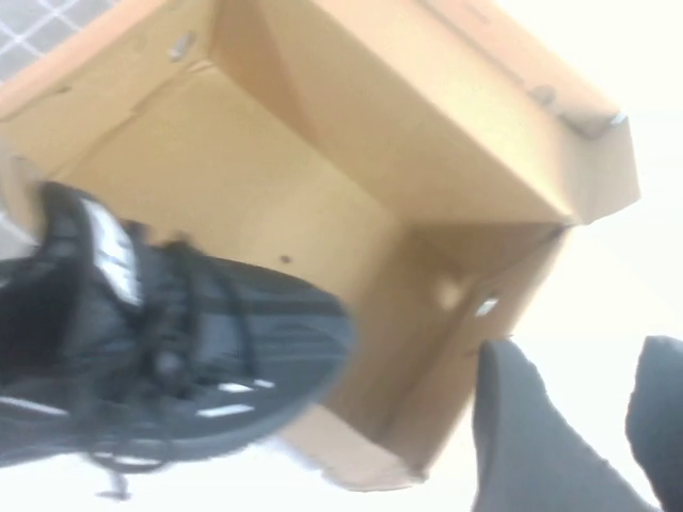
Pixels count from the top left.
Query: Which one's nearer, the point at (471,368) or the point at (620,360)?
Result: the point at (471,368)
Query: Which one's nearer, the point at (121,141) or the point at (682,293)?
Result: the point at (121,141)
Query: Which one's nearer, the point at (195,102) or the point at (463,158)?
Result: the point at (463,158)
Query: In the actual world, the point at (278,445) is how far from the point at (682,293)? No need to be exact.
Result: 42 centimetres
